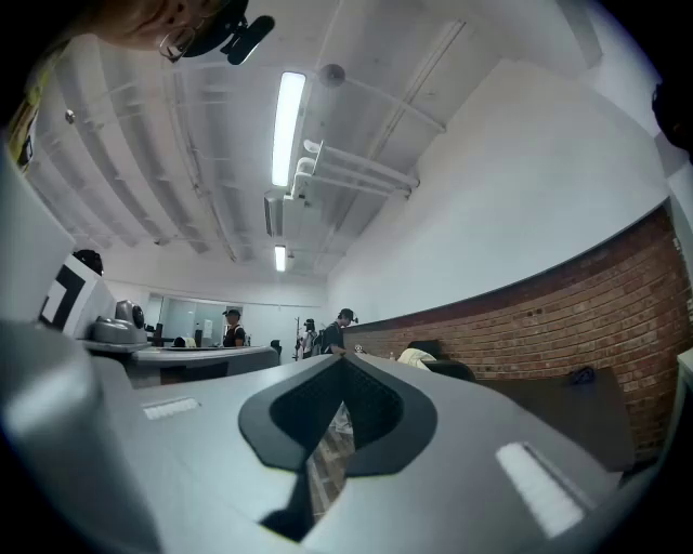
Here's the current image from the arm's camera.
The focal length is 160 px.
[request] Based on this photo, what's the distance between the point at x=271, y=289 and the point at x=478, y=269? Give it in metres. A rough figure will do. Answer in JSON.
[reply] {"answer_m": 4.9}
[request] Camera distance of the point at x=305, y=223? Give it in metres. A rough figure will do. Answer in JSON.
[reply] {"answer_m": 2.3}
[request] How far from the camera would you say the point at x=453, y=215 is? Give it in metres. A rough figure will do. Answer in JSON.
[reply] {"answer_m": 1.3}
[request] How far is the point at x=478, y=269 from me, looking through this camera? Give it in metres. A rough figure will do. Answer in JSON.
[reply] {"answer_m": 1.1}
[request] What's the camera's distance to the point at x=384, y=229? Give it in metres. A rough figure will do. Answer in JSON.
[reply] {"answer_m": 2.4}
